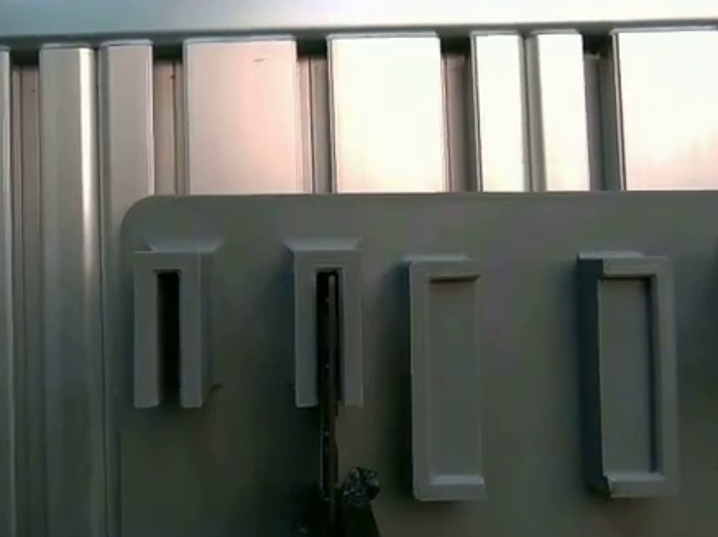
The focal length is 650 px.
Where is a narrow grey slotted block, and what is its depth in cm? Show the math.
Location: (630, 445)
Endpoints: (625, 254), (631, 497)
Span in pixels = sqrt((631 - 625)^2 + (497 - 254)^2) = 243 px
Real span ≈ 6.0 cm
Depth = focal length * real span / span in pixels = 650 * 6.0 / 243 = 16.0 cm
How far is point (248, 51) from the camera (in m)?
0.178
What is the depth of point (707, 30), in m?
0.180
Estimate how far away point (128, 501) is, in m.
0.170
